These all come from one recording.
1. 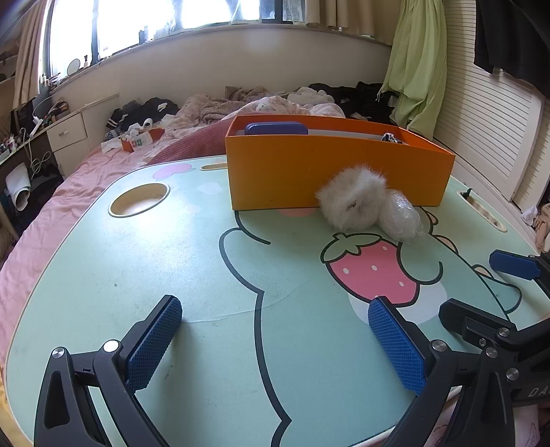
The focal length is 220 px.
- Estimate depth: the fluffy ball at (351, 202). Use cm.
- around 15.8 centimetres
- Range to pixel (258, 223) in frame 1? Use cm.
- around 18.4 centimetres
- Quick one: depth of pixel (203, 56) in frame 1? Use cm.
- around 101.3 centimetres
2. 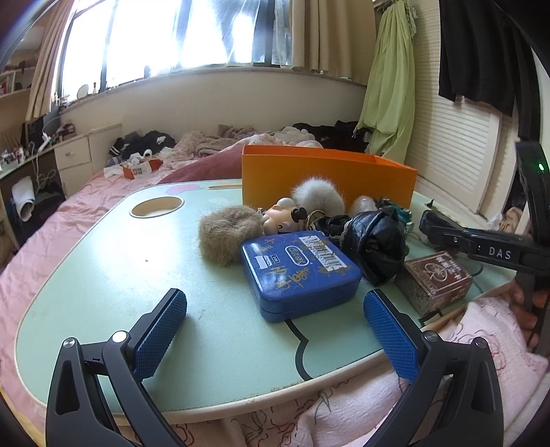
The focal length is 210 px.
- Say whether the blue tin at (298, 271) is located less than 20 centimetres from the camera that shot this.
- yes
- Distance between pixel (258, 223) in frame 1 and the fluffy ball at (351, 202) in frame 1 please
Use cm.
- around 7.6 centimetres
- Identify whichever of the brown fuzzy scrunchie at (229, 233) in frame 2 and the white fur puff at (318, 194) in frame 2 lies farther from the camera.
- the white fur puff
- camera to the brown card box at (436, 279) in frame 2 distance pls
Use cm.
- around 11.0 centimetres
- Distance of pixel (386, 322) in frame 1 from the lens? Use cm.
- around 8.6 centimetres
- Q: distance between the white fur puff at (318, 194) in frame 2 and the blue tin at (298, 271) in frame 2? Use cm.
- around 9.2 centimetres
